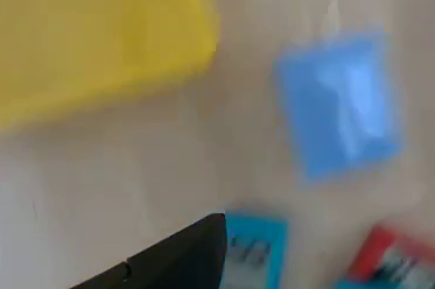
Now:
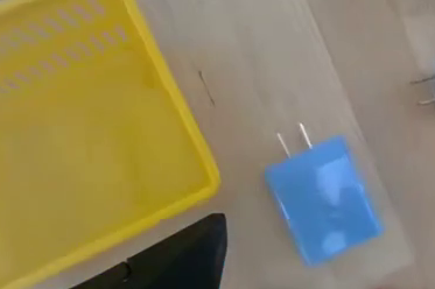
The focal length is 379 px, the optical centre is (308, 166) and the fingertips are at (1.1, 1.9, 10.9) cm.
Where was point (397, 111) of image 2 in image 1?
out of view
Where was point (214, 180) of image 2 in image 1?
[211, 44]
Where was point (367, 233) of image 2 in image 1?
[378, 154]
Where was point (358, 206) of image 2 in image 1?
[375, 120]
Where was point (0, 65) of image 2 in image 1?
out of view
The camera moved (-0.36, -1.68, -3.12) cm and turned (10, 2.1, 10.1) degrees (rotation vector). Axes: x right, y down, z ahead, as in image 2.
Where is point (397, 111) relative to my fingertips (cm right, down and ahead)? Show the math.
Match in image 1: out of view, so can't triangulate
Depth ≈ 22.4 cm
Right of the camera = (x − centre x) × depth ÷ focal length = (397 − 308) × 22.4 ÷ 379 = 5.3 cm
Down from the camera = (y − centre y) × depth ÷ focal length = (111 − 166) × 22.4 ÷ 379 = -3.3 cm
From the fingertips = (right, down, depth) − fingertips = (5.3, -3.3, 22.4) − (1.1, 1.9, 10.9) = (4.2, -5.2, 11.5) cm
Between the fingers? no
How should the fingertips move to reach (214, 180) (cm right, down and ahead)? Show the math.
Match in image 1: (211, 44)
Lens distortion: small
With the camera's turn undone = (211, 44) rotated by (-10, -2.1, -10.1) degrees = (186, 132)
Disparity in y = 132 − 180 = -48 px
Pixels from centre = 132 − 166 = -34 px
Depth = (focal length × move down − pixels from centre × move ahead) ÷ disparity = (379 × (-1.68) − (-34) × (-3.12)) ÷ (-48) = (-636.72 − 106.08) ÷ (-48) = -742.8 ÷ (-48) = 15.5 cm
Right of the camera = (x − centre x) × depth ÷ focal length = (214 − 308) × 15.5 ÷ 379 = -3.8 cm
Down from the camera = (y − centre y) × depth ÷ focal length = (180 − 166) × 15.5 ÷ 379 = 0.6 cm
From the fingertips = (right, down, depth) − fingertips = (-3.8, 0.6, 15.5) − (1.1, 1.9, 10.9) = (-4.9, -1.3, 4.6) cm
Between the fingers? no
